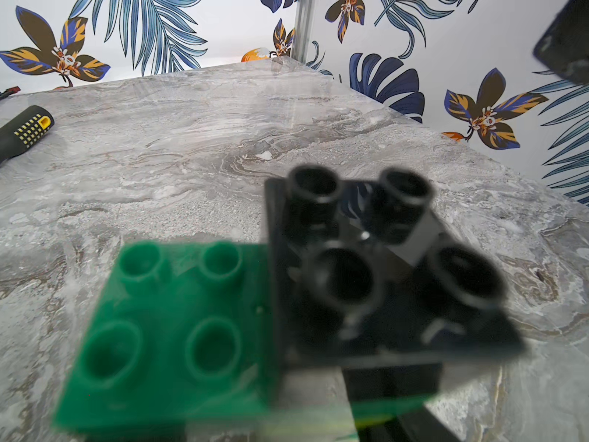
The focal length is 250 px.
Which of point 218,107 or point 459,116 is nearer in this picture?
point 218,107

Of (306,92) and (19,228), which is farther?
(306,92)

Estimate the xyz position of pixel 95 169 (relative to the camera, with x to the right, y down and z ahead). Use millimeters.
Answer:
(-213, -52, 246)

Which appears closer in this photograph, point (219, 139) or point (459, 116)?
point (219, 139)

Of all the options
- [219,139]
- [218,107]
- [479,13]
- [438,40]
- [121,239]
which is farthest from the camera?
[438,40]

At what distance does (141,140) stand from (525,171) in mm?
575

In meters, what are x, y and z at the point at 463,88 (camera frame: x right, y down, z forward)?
(0.292, -0.217, 0.450)

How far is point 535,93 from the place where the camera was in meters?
0.39

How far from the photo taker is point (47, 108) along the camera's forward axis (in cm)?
30.2

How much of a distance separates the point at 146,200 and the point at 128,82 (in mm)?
278

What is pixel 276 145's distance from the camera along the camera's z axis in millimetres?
325

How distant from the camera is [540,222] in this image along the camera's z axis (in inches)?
11.91

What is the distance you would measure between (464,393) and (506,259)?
0.14 m

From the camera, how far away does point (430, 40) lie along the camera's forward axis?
0.46 m

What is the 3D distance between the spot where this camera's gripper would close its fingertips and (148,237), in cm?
16.5

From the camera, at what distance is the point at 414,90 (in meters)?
0.51

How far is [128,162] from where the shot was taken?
260 millimetres

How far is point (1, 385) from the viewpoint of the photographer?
12.9 cm

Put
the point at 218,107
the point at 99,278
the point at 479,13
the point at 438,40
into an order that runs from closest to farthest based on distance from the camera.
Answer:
the point at 99,278 → the point at 218,107 → the point at 479,13 → the point at 438,40

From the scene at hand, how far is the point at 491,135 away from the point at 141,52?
2.131ft

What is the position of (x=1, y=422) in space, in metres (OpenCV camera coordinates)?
(-0.153, 0.099, 0.121)

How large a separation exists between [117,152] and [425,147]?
16.06 inches

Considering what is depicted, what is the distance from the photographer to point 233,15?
0.52 m

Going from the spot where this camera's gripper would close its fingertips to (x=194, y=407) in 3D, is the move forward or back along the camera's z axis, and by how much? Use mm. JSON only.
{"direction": "back", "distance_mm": 53}

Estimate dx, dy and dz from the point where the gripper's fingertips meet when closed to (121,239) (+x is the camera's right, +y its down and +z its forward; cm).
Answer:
(-13.9, -3.2, 10.2)

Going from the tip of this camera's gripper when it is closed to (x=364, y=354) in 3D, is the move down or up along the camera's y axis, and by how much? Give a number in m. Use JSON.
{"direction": "up", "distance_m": 0.024}

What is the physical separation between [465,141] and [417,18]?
0.23m
